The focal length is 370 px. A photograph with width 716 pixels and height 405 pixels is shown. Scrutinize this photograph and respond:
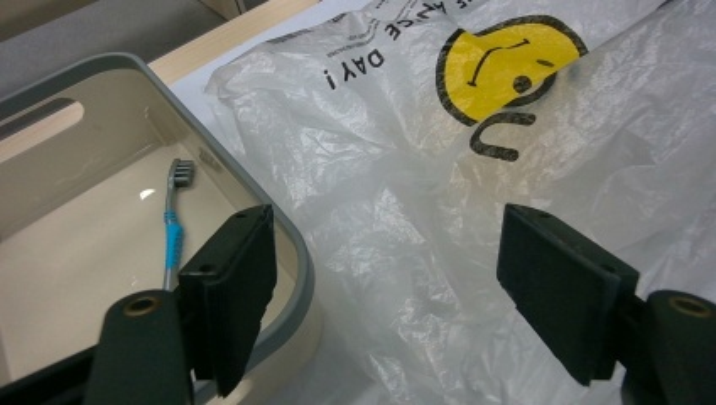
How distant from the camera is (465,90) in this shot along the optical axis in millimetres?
266

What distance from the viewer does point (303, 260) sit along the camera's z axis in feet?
0.53

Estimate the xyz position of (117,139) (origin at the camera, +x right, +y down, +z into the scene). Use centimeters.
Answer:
(-20.7, -5.5, 31.2)

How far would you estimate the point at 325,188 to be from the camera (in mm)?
225

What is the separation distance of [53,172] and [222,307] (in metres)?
0.32

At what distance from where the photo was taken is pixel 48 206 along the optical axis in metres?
0.30

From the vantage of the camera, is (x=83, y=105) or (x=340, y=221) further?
(x=83, y=105)

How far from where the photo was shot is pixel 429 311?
0.22m

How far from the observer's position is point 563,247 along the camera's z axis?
0.08 meters

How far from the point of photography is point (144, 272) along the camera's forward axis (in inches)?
10.34

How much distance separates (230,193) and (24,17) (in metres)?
1.52

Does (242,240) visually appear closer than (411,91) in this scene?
Yes

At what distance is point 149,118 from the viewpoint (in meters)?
0.32

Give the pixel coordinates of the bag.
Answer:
(406, 169)

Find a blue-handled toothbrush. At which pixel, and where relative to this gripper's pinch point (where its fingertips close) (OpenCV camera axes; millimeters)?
(173,232), offset (-144, 14, 152)

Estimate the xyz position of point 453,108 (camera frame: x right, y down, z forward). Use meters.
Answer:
(0.069, -0.068, 0.265)

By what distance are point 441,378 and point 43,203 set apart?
0.34m

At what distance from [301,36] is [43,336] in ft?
0.90

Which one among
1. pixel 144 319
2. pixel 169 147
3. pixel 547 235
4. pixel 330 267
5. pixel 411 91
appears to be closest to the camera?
pixel 144 319
